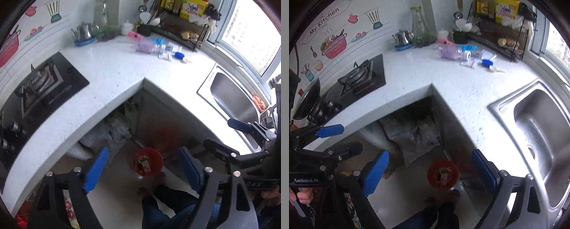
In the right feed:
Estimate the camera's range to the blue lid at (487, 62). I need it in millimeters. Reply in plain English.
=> The distance from the camera to the blue lid at (487, 62) is 306 millimeters.
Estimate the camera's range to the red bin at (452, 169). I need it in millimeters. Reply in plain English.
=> The distance from the camera to the red bin at (452, 169) is 738 millimeters.
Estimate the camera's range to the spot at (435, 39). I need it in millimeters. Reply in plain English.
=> The distance from the camera to the spot at (435, 39) is 488 millimeters.
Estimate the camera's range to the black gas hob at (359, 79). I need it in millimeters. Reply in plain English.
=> The distance from the camera to the black gas hob at (359, 79) is 393 millimeters.
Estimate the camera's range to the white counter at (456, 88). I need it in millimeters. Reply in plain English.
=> The distance from the camera to the white counter at (456, 88) is 277 millimeters.
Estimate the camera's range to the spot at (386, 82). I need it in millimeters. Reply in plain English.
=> The distance from the camera to the spot at (386, 82) is 349 millimeters.
